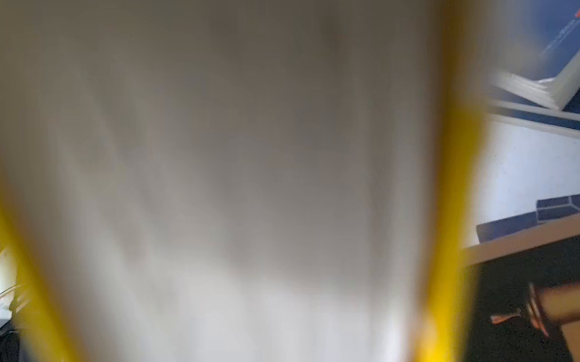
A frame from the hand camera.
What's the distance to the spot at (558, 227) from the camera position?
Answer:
about 14.4 cm
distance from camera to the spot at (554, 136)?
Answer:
about 22.2 cm
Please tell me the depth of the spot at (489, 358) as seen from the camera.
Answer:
about 14.8 cm
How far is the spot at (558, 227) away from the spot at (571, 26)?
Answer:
about 10.2 cm
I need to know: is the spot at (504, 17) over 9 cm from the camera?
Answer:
yes
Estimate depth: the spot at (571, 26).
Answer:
about 19.2 cm
